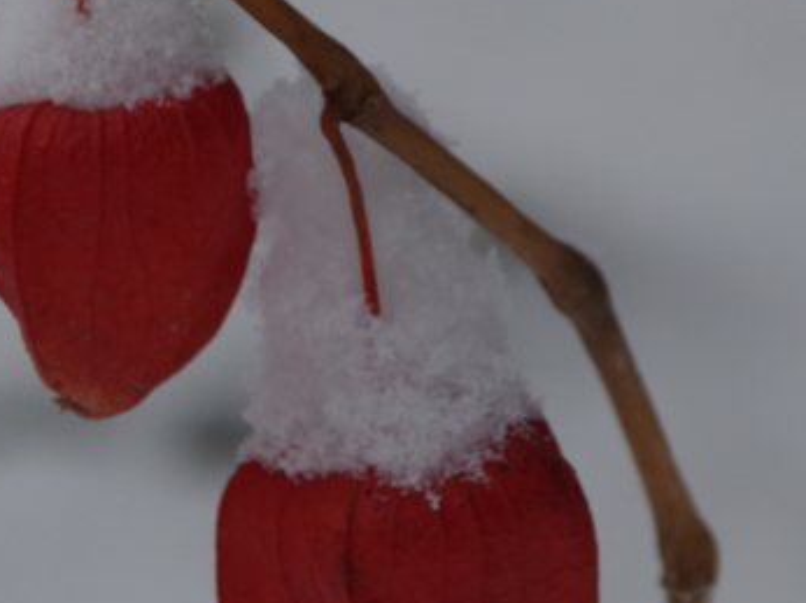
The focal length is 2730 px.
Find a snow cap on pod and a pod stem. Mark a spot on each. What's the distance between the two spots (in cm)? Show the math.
Snow cap on pod: at (359, 357), depth ≈ 28.9 cm
Pod stem: at (357, 206), depth ≈ 27.8 cm
Gap across the image ≈ 1.6 cm
Depth gap = 28.9 − 27.8 = 1.1 cm
Distance = √(gap across the image² + depth gap²) = √(1.6² + 1.1²) = 1.9 cm
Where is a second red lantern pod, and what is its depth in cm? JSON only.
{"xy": [397, 494], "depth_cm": 28.1}
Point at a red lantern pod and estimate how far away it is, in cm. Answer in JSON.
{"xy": [99, 150], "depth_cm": 27.6}
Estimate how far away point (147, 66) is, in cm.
28.1
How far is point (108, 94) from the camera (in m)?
0.28
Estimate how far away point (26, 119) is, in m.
0.28
